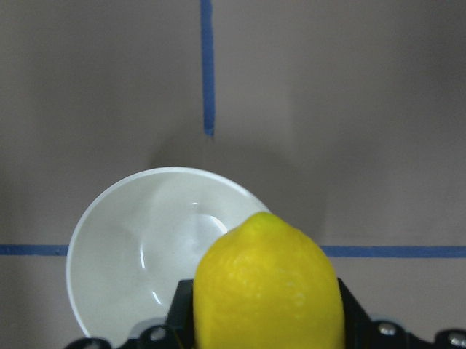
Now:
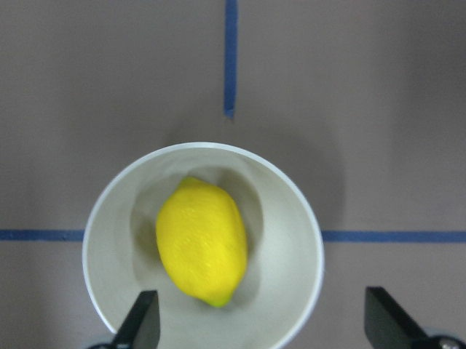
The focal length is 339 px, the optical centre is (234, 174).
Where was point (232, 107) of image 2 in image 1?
[212, 127]
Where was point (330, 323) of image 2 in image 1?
hidden
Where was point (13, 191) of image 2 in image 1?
[6, 210]
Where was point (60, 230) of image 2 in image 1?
[51, 247]
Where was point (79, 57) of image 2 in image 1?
[64, 81]
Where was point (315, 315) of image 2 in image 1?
hidden
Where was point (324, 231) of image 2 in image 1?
hidden
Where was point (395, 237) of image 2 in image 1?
[378, 252]
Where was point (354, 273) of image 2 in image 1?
hidden
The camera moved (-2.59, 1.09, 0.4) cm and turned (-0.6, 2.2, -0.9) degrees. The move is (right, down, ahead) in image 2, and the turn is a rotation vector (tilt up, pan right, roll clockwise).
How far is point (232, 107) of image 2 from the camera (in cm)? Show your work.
In image 1: (212, 127)
Lens distortion: small
With the camera's turn undone = (212, 127) rotated by (0.6, -2.2, 0.9) degrees = (200, 123)
Parallax in x = 200 - 232 = -32 px
Pixels from centre = 200 - 234 = -34 px
Depth = (focal length · move right - pixels from centre · move ahead) / parallax = (339 · (-2.59) - (-34) · 0.4) / (-32) = (-878.01 - (-13.6)) / (-32) = -864.41 / (-32) = 27.0 cm
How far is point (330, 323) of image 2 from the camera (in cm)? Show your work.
In image 1: hidden, so can't triangulate
Estimated depth ≈ 28.7 cm
